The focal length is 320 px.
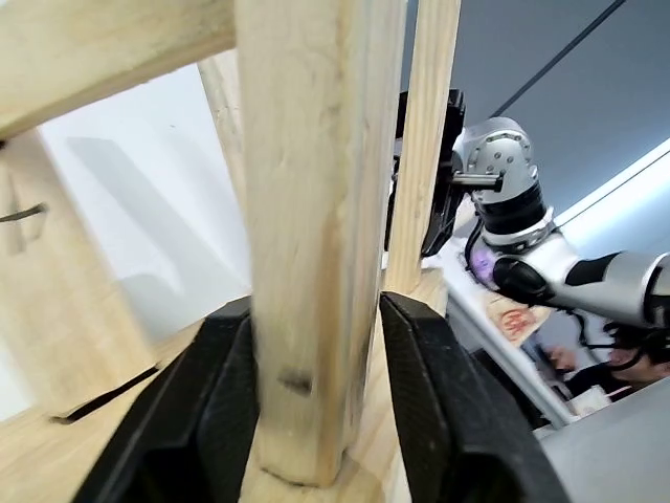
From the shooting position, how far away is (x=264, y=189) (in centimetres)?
6.4

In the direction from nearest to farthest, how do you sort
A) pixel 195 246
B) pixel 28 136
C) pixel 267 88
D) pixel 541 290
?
pixel 267 88
pixel 28 136
pixel 195 246
pixel 541 290

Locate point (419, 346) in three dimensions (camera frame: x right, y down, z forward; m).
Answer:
(0.017, 0.014, 0.064)

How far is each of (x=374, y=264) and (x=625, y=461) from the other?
0.192 m

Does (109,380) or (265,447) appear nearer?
(265,447)

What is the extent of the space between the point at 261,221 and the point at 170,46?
1.95 inches

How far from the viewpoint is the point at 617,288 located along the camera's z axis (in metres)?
0.295

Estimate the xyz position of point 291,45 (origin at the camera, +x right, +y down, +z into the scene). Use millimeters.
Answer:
(-8, -41, 57)

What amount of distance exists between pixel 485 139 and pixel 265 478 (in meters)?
0.302

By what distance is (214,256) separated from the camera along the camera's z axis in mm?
279

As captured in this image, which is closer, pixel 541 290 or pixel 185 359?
pixel 185 359

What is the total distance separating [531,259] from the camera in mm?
336

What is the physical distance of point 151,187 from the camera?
272mm

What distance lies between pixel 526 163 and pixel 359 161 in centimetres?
29.2

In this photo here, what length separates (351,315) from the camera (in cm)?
7.0

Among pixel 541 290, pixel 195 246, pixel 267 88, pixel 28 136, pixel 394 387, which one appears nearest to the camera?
pixel 267 88

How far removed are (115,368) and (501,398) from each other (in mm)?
123

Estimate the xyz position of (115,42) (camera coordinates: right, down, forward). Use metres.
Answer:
(-0.053, -0.057, 0.077)

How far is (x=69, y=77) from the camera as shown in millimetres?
83

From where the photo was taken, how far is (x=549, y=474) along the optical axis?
0.160 ft

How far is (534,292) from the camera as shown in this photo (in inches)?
13.44

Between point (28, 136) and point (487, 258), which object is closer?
point (28, 136)

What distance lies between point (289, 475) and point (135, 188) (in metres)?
0.261
